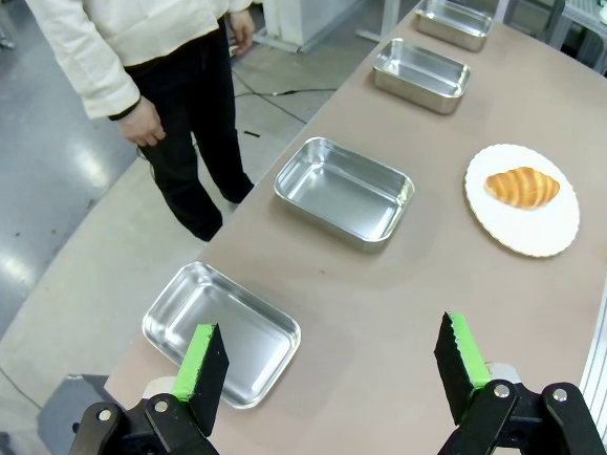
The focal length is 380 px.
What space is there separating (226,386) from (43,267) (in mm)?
1633

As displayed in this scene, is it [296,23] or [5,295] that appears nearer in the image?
[5,295]

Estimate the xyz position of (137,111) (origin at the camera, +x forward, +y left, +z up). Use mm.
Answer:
(699, 337, 236)

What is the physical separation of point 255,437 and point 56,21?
2.396ft

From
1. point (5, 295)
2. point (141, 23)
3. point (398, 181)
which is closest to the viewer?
point (398, 181)

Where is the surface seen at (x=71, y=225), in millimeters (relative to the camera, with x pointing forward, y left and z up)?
(1681, 1172, 9)

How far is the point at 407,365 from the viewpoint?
0.464 m

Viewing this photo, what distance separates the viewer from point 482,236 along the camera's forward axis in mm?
550

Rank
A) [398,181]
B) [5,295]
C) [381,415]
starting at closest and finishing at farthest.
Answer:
[381,415]
[398,181]
[5,295]

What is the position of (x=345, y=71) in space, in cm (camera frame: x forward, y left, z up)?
(206.1, -24.2, 89.7)

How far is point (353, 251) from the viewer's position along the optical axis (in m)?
0.548

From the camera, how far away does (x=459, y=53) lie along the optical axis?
2.550 feet

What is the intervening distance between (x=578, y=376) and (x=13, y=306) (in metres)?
2.133

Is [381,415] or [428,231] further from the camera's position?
[428,231]

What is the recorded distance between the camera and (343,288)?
0.521 metres

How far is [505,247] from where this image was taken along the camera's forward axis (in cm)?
53.7

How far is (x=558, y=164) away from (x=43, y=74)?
3318 millimetres

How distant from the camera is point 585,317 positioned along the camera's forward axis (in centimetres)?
47.1

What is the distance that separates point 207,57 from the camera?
34.57 inches

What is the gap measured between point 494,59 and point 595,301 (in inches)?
23.55

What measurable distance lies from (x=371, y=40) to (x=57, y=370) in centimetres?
252.6

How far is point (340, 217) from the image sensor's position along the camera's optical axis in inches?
22.56

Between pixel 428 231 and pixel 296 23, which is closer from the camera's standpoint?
pixel 428 231
